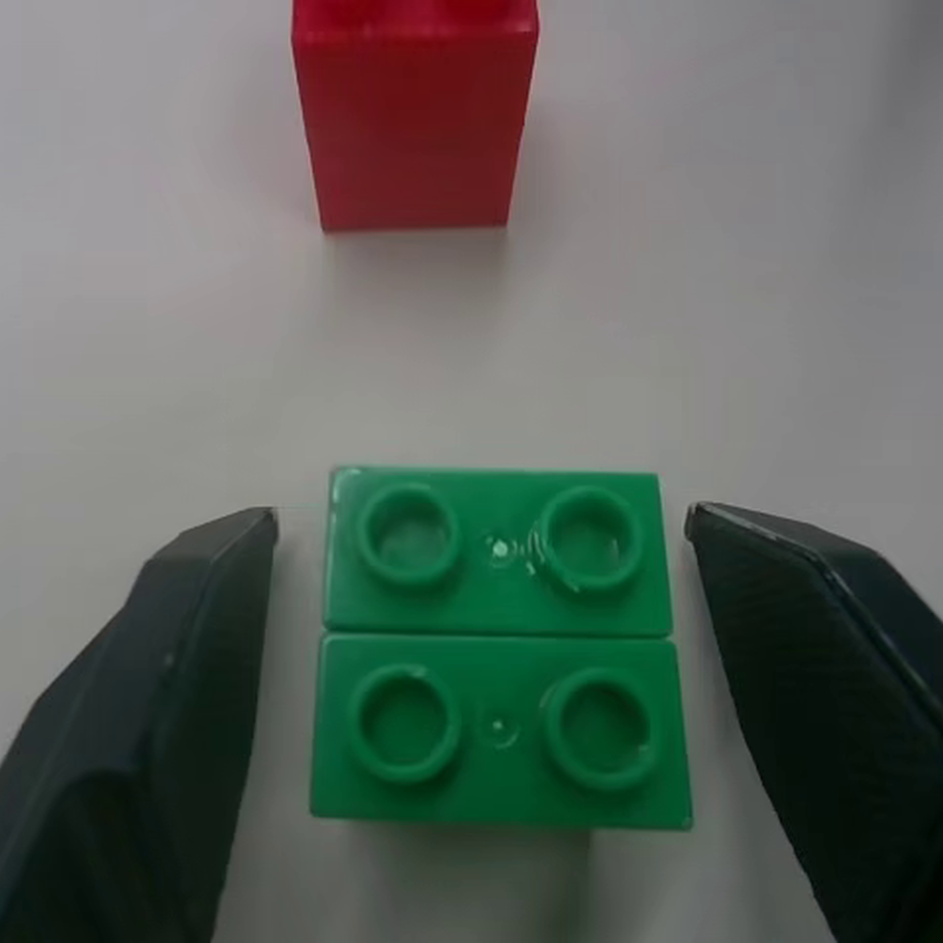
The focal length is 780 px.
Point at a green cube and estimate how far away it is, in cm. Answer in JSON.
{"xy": [553, 554], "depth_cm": 8.3}
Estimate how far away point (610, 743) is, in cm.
7.9
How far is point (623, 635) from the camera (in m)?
0.082
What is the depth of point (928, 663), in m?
0.063
